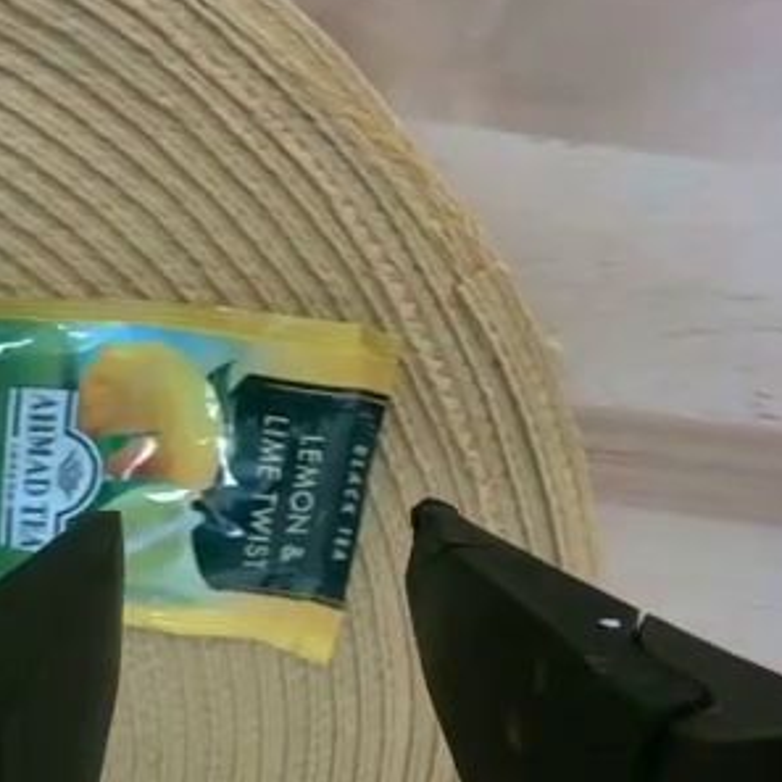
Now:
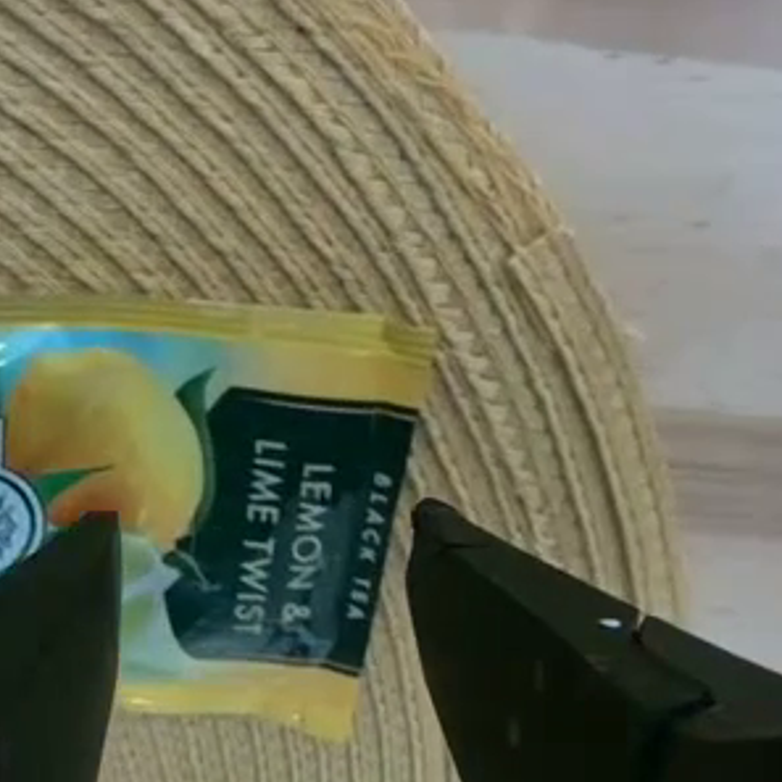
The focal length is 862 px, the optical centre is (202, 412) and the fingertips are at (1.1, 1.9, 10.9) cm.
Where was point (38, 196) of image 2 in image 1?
[112, 229]
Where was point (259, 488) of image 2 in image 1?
[266, 452]
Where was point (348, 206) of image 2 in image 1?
[339, 244]
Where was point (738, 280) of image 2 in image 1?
[633, 308]
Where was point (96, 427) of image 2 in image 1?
[146, 402]
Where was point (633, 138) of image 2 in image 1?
[552, 200]
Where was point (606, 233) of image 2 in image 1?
[532, 269]
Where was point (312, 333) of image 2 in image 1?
[309, 336]
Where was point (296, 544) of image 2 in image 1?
[293, 497]
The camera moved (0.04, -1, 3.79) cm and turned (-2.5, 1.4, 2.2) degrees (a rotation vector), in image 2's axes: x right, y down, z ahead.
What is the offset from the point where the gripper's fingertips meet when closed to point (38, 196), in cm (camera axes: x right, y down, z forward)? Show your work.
In image 1: (112, 229)
Lens distortion: small
Corrected for the turn = (112, 229) rotated by (2.5, -1.4, -2.2) degrees = (82, 193)
Parallax in x = 82 − 38 = 44 px
Pixels from centre = 82 − 202 = -120 px
Depth = (focal length × move right − pixels from centre × move ahead) ÷ parallax = (862 × 0.04 − (-120) × 3.79) ÷ 44 = (34.48 − (-454.8)) ÷ 44 = 489.28 ÷ 44 = 11.1 cm
Right of the camera = (x − centre x) × depth ÷ focal length = (38 − 202) × 11.1 ÷ 862 = -2.1 cm
Down from the camera = (y − centre y) × depth ÷ focal length = (196 − 412) × 11.1 ÷ 862 = -2.8 cm
From the fingertips = (right, down, depth) − fingertips = (-2.1, -2.8, 11.1) − (1.1, 1.9, 10.9) = (-3.2, -4.7, 0.2) cm
Between the fingers? no
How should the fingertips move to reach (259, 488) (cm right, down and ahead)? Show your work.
In image 1: (266, 452)
Lens distortion: small
Corrected for the turn = (266, 452) rotated by (2.5, -1.4, -2.2) degrees = (246, 412)
Parallax in y = 412 − 488 = -76 px
Pixels from centre = 412 − 412 = 0 px
Depth = (focal length × move down − pixels from centre × move ahead) ÷ parallax = (862 × (-1) − 0 × 3.79) ÷ (-76) = (-862 − 0) ÷ (-76) = -862 ÷ (-76) = 11.3 cm
Right of the camera = (x − centre x) × depth ÷ focal length = (259 − 202) × 11.3 ÷ 862 = 0.7 cm
Down from the camera = (y − centre y) × depth ÷ focal length = (488 − 412) × 11.3 ÷ 862 = 1.0 cm
From the fingertips = (right, down, depth) − fingertips = (0.7, 1.0, 11.3) − (1.1, 1.9, 10.9) = (-0.4, -0.9, 0.4) cm
Between the fingers? maybe
